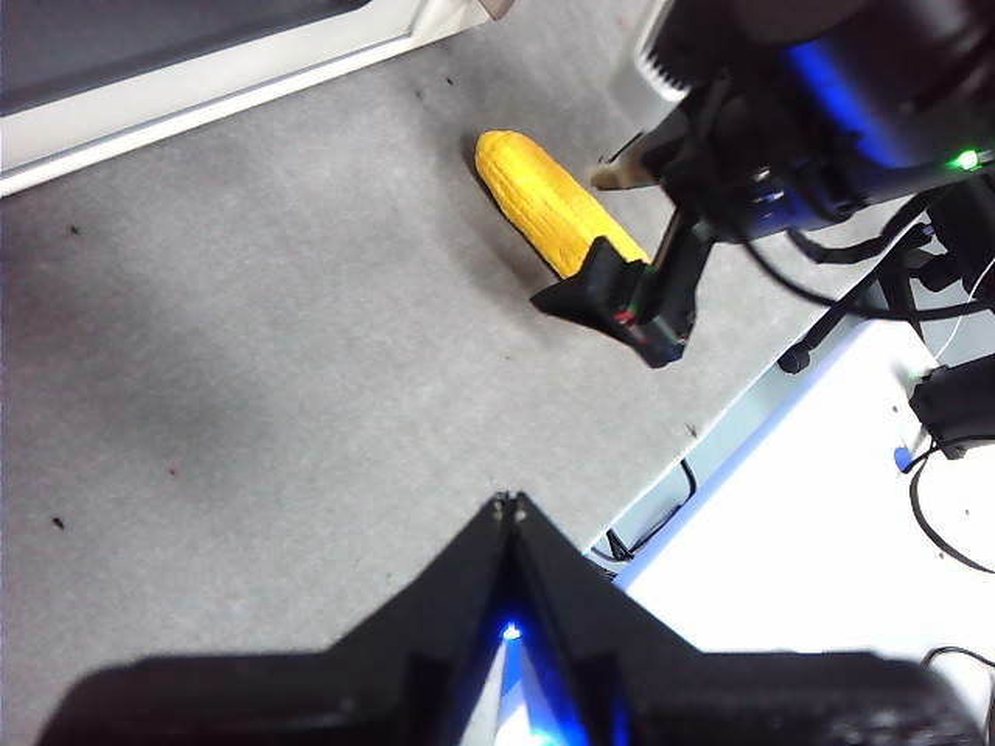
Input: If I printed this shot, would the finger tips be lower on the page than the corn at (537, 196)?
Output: yes
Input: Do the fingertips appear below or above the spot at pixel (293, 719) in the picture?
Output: above
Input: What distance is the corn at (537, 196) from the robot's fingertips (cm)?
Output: 28.8 centimeters
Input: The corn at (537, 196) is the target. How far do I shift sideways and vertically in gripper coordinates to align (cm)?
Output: 1.4 centimeters right, then 2.7 centimeters up
